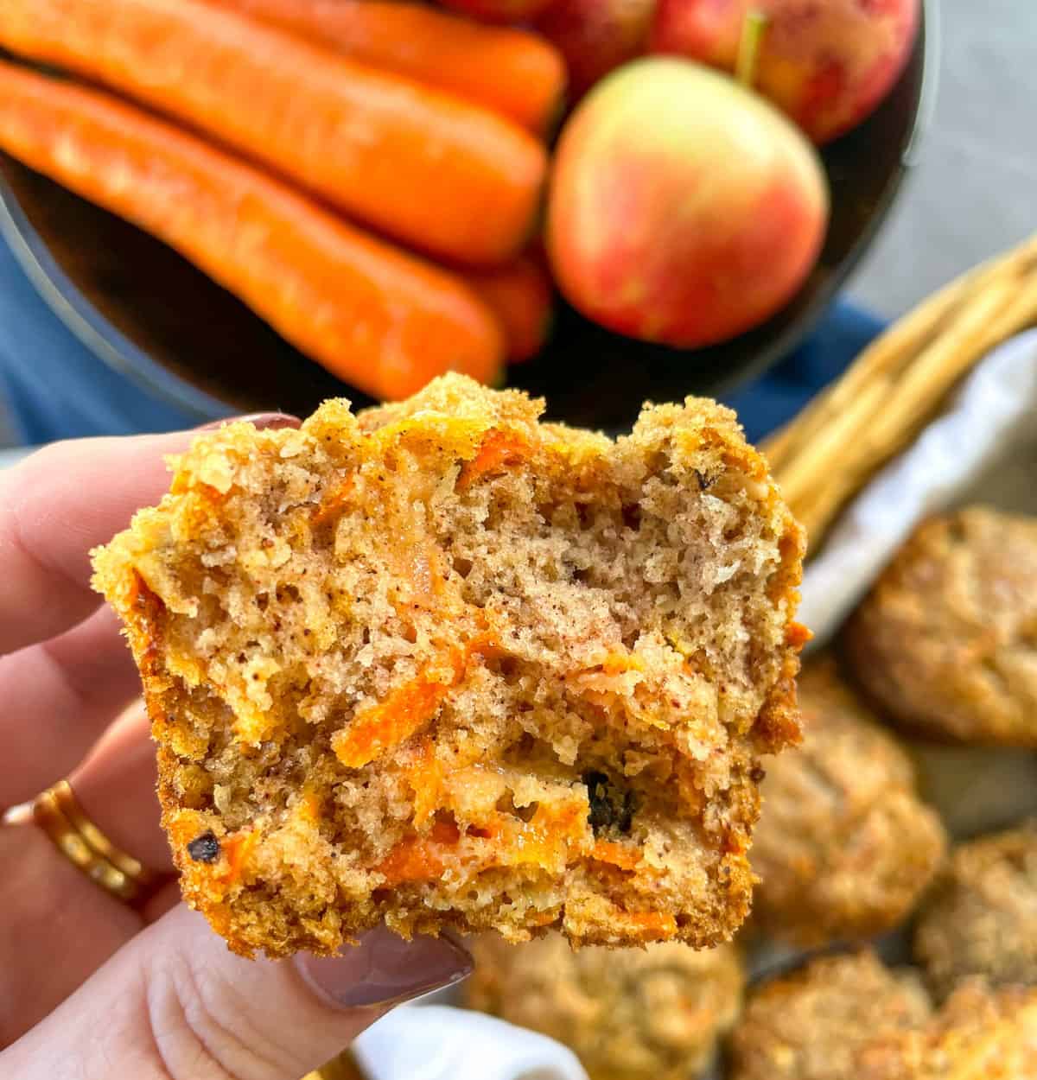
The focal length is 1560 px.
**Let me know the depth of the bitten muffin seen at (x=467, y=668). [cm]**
13.5

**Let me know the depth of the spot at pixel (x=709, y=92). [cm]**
19.8

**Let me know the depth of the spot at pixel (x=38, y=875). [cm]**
19.0

